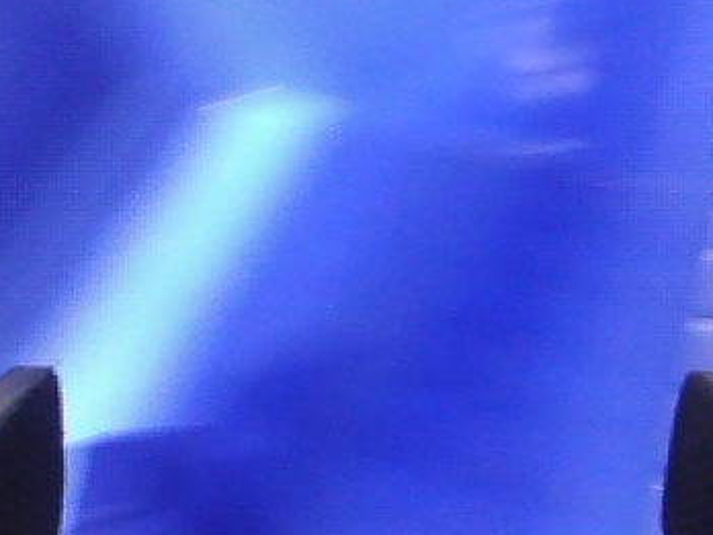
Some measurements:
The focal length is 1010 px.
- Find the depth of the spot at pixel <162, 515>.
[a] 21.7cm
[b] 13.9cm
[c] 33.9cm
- [c]
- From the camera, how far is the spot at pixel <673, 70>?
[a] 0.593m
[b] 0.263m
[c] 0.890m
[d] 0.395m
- [d]
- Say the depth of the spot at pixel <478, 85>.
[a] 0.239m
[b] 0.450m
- [b]
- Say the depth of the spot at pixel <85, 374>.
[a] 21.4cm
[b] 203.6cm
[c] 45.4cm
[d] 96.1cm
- [c]
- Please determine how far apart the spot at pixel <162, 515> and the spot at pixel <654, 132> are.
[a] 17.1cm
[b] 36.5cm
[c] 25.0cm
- [c]
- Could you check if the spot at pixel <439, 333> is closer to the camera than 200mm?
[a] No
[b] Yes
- [a]
